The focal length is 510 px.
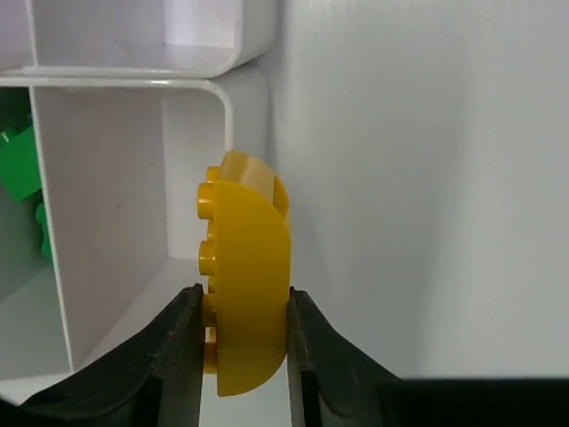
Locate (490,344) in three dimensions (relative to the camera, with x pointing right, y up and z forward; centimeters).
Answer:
(9.6, -6.1, 23.5)

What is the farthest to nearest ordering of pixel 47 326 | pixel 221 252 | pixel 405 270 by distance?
pixel 405 270 > pixel 47 326 > pixel 221 252

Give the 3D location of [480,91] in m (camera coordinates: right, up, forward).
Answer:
(0.075, 0.047, 0.199)

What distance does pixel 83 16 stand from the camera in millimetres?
149

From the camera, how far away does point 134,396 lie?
7.0 centimetres

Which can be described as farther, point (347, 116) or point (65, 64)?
point (347, 116)

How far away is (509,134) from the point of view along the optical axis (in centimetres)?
20.3

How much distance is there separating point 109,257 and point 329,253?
96 millimetres

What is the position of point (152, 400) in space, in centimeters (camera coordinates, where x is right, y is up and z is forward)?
(-2.0, -2.8, 7.5)

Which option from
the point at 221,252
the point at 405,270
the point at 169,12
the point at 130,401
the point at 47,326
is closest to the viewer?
the point at 130,401

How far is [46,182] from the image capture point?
0.472 feet

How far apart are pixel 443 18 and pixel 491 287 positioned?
0.376 ft

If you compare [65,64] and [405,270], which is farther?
[405,270]

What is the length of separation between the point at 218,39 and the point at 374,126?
7.2 centimetres

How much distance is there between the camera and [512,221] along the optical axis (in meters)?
0.215

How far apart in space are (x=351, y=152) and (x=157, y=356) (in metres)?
0.143

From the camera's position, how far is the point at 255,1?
0.577ft

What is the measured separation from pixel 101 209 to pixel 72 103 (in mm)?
42

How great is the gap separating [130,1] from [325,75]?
7.7cm

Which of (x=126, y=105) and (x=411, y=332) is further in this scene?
(x=411, y=332)

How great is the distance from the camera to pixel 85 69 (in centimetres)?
13.6

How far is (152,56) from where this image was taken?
0.171 m

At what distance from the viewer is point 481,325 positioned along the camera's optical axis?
233mm
